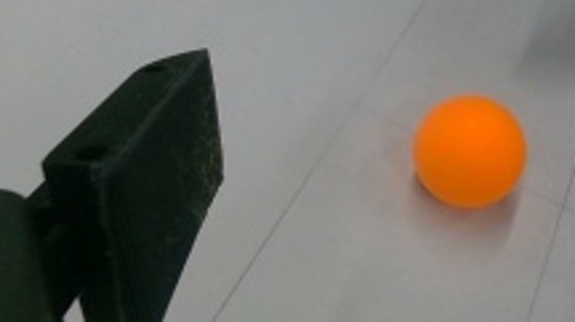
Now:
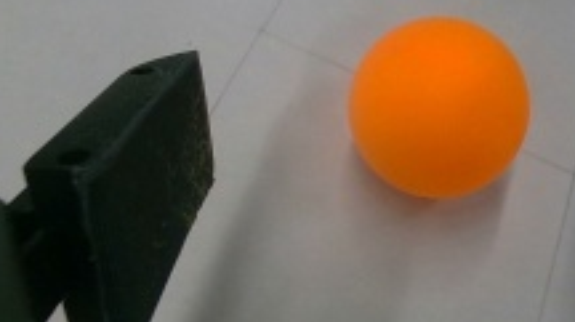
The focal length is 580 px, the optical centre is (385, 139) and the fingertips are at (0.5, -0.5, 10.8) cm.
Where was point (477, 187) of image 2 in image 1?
[493, 199]
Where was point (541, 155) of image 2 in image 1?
[540, 193]
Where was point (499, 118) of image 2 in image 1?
[506, 153]
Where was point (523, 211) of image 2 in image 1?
[527, 227]
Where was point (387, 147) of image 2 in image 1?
[436, 172]
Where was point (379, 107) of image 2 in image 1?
[433, 144]
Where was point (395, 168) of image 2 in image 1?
[441, 186]
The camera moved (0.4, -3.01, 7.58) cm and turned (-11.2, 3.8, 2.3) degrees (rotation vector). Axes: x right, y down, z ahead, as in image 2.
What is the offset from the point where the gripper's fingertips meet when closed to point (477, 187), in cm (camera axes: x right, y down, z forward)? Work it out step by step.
In image 1: (493, 199)
Lens distortion: small
Without the rotation = (493, 199) rotated by (11.2, -3.8, -2.3) degrees = (454, 82)
Parallax in y = 82 - 187 = -105 px
Pixels from centre = 82 - 139 = -57 px
Depth = (focal length * move down - pixels from centre * move ahead) / parallax = (580 * (-3.01) - (-57) * 7.58) / (-105) = (-1745.8 - (-432.06)) / (-105) = -1313.74 / (-105) = 12.5 cm
Right of the camera = (x - centre x) * depth / focal length = (477 - 385) * 12.5 / 580 = 2.0 cm
Down from the camera = (y - centre y) * depth / focal length = (187 - 139) * 12.5 / 580 = 1.0 cm
Offset = (right, down, depth) - fingertips = (2.0, 1.0, 12.5) - (0.5, -0.5, 10.8) = (1.5, 1.5, 1.7) cm
Would the fingertips close on that exact spot? no
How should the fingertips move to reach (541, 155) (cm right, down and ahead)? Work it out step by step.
In image 1: (540, 193)
Lens distortion: small
Without the rotation = (540, 193) rotated by (11.2, -3.8, -2.3) degrees = (499, 74)
Parallax in y = 74 - 155 = -81 px
Pixels from centre = 74 - 139 = -65 px
Depth = (focal length * move down - pixels from centre * move ahead) / parallax = (580 * (-3.01) - (-65) * 7.58) / (-81) = (-1745.8 - (-492.7)) / (-81) = -1253.1 / (-81) = 15.5 cm
Right of the camera = (x - centre x) * depth / focal length = (541 - 385) * 15.5 / 580 = 4.2 cm
Down from the camera = (y - centre y) * depth / focal length = (155 - 139) * 15.5 / 580 = 0.4 cm
Offset = (right, down, depth) - fingertips = (4.2, 0.4, 15.5) - (0.5, -0.5, 10.8) = (3.7, 0.9, 4.7) cm
Would the fingertips close on that exact spot? no
